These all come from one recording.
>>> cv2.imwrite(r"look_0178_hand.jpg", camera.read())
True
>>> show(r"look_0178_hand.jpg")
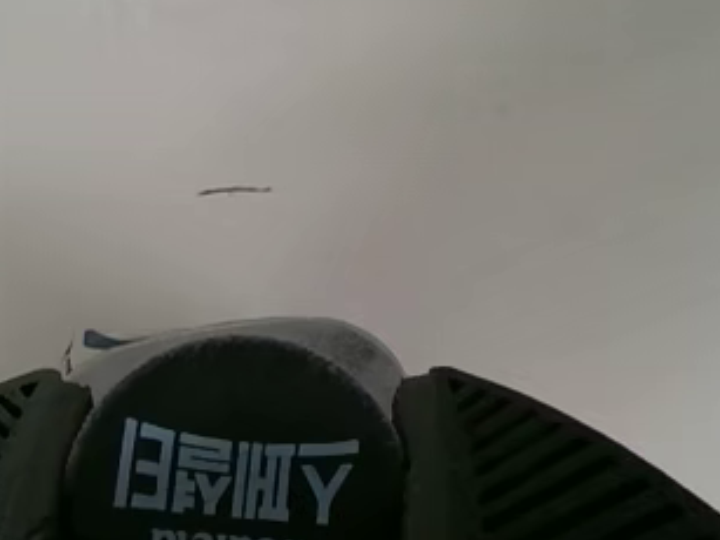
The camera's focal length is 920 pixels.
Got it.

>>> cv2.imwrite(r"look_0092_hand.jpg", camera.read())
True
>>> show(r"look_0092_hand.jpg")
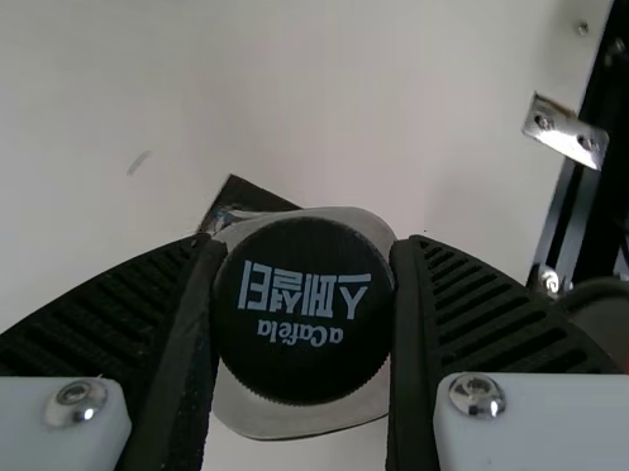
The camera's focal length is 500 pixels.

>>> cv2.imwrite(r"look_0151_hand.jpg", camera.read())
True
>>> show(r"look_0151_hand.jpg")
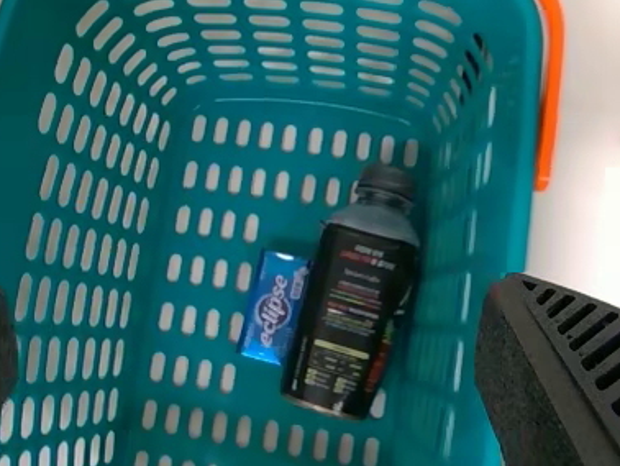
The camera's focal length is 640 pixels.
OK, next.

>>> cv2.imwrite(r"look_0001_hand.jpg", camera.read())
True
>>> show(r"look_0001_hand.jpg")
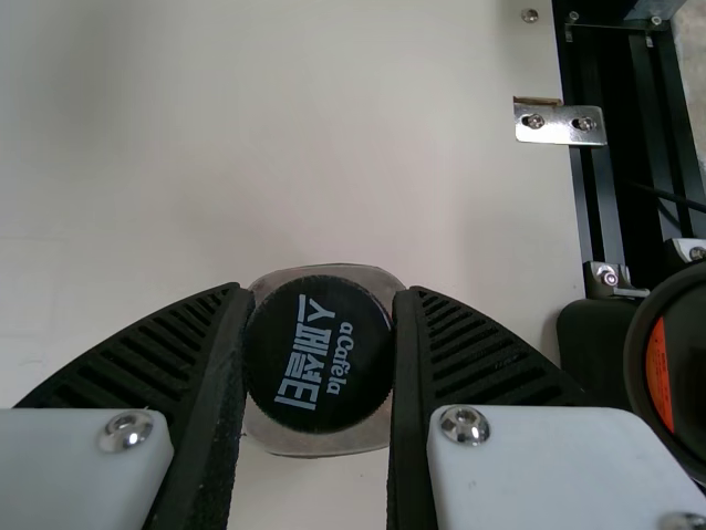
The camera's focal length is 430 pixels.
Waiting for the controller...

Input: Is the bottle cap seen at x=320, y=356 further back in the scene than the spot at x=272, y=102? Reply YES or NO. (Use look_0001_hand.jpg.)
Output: NO
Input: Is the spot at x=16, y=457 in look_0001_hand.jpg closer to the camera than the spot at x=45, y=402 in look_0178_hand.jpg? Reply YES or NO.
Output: YES
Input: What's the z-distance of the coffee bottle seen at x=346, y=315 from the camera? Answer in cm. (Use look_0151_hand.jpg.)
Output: 39.9 cm
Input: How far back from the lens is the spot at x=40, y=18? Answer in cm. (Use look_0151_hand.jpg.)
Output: 32.0 cm
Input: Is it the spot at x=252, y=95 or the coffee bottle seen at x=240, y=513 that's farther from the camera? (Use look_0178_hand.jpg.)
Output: The spot at x=252, y=95
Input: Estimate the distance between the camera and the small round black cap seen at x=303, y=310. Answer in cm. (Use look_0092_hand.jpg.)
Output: 10.5 cm
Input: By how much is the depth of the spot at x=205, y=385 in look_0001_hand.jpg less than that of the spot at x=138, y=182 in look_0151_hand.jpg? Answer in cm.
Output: 36.0 cm
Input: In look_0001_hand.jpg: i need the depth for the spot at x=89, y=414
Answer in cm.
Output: 6.9 cm
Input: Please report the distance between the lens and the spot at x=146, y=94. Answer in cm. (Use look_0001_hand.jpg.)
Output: 30.7 cm
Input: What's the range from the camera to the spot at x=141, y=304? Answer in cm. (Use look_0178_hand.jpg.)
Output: 29.0 cm
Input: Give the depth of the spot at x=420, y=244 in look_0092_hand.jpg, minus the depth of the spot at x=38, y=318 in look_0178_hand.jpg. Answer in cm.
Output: -16.2 cm
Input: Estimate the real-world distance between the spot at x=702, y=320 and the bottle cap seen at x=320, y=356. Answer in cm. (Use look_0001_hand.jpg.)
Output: 18.3 cm
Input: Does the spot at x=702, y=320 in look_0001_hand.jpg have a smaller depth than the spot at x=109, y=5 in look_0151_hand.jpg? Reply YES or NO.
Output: YES
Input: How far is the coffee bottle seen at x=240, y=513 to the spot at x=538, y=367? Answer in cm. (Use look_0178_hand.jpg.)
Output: 21.4 cm
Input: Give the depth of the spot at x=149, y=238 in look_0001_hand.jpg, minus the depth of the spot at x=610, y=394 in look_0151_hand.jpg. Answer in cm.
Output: 19.9 cm
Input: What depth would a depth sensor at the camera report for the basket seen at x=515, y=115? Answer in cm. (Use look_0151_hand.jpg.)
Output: 28.0 cm
